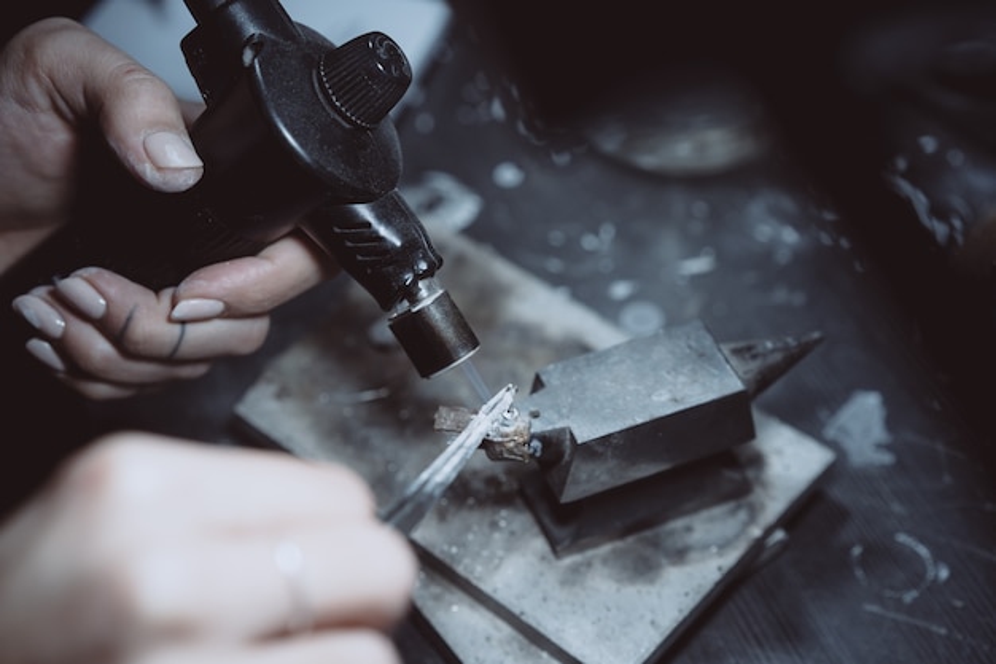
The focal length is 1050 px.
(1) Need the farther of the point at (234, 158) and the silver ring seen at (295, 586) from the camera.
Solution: the point at (234, 158)
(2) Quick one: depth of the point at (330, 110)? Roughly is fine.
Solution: 278 millimeters
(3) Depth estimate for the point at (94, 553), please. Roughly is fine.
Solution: 195 millimeters
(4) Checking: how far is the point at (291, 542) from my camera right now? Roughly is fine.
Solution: 207 millimeters
